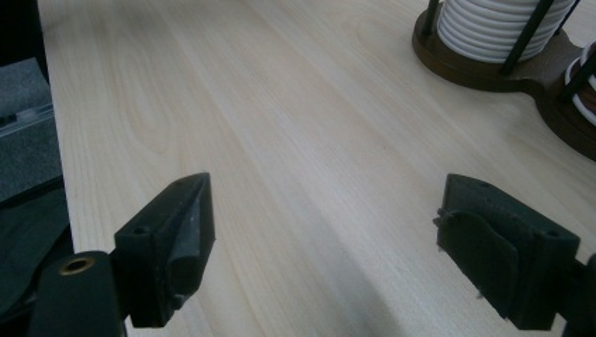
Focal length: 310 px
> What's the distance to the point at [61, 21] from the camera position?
Approximately 30.6 centimetres
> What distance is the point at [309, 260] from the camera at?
Approximately 15.4 centimetres
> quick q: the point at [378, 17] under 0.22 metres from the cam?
No
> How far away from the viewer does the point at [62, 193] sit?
Approximately 30.1 centimetres
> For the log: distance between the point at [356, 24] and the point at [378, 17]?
Approximately 2.3 centimetres
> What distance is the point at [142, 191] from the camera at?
Approximately 18.5 centimetres
